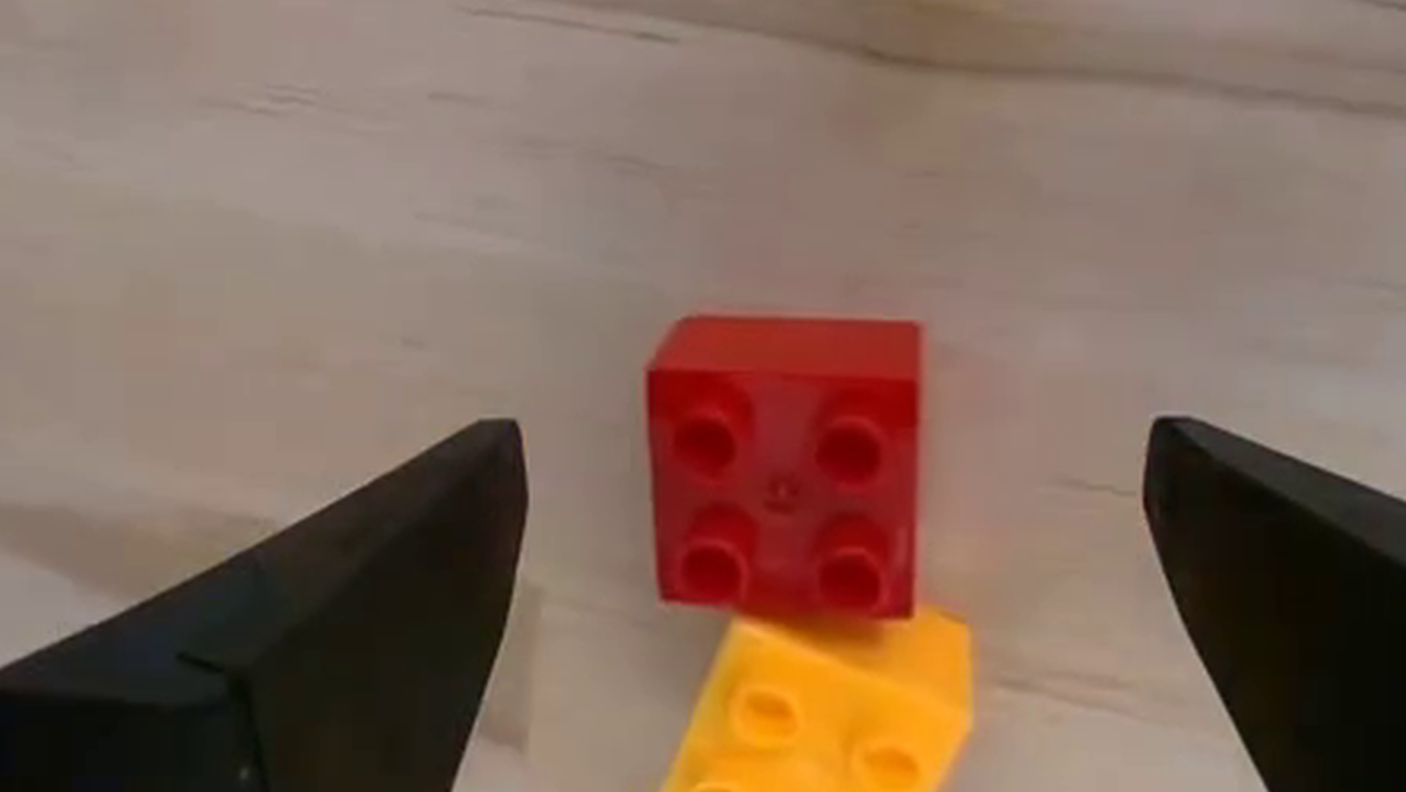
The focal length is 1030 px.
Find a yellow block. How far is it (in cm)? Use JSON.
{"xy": [818, 720], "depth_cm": 12.9}
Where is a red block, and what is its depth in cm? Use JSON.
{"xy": [786, 467], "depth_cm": 12.1}
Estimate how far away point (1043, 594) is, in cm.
14.0
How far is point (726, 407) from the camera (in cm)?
11.9
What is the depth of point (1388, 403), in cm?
12.4
